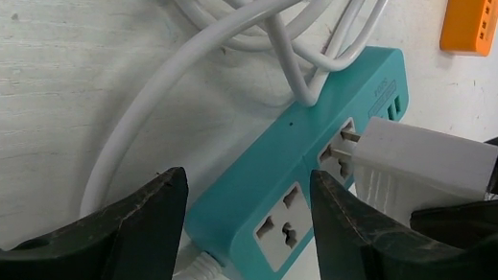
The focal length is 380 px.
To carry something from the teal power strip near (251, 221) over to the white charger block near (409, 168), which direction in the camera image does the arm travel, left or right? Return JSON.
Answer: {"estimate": "right"}
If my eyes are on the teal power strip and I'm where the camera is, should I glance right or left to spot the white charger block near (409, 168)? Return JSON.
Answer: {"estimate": "right"}
